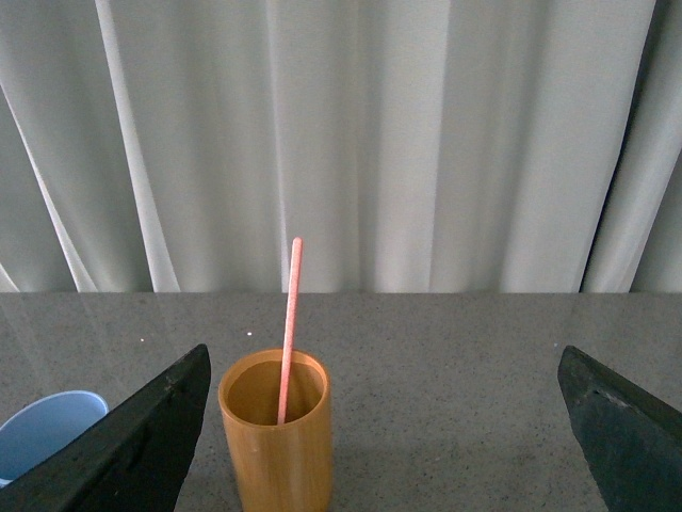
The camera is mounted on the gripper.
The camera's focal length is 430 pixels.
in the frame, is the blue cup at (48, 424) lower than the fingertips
Yes.
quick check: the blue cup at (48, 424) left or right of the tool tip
left
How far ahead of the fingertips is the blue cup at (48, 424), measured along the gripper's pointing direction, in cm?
It's 14.3 centimetres.
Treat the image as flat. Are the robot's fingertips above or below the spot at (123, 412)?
The robot's fingertips appear above the spot at (123, 412) in the image.
